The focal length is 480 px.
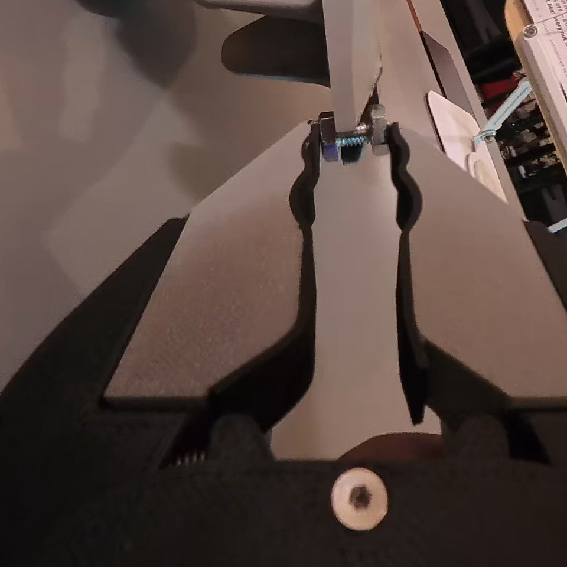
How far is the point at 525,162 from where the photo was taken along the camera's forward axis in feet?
7.818

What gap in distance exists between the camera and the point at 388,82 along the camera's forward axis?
0.413m

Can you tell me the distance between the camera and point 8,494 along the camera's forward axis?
6.6 cm

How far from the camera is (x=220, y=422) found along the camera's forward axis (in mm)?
67

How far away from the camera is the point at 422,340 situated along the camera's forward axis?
0.073m

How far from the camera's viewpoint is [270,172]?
10.8 cm

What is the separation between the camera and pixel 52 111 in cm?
17.7

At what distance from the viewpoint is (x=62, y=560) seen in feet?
0.185

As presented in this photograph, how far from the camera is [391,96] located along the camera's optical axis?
1.350ft

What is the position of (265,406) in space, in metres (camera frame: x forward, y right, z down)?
(0.078, -0.002, 0.017)

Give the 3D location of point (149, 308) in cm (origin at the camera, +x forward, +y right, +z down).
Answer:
(8.3, -2.0, 0.2)
